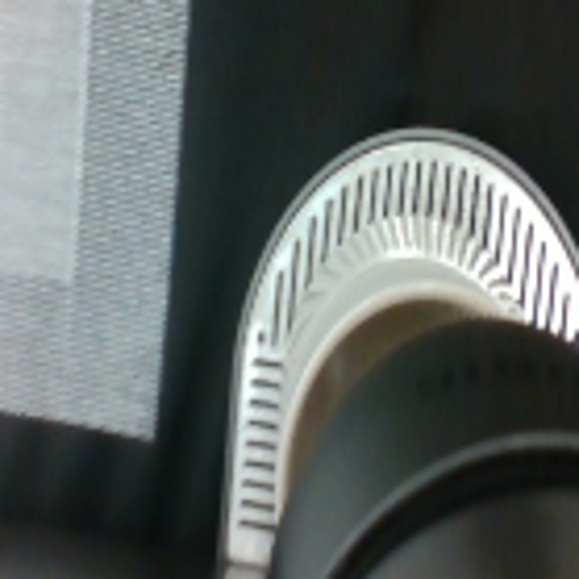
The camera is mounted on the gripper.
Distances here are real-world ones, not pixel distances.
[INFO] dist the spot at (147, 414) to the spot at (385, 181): 12.4 cm
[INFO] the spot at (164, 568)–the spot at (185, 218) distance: 9.6 cm
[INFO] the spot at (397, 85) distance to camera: 42.2 cm
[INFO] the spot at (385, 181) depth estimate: 40.3 cm
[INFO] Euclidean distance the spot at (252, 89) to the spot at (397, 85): 6.1 cm
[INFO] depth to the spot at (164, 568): 41.6 cm
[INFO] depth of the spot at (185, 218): 43.3 cm
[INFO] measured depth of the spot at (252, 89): 42.5 cm
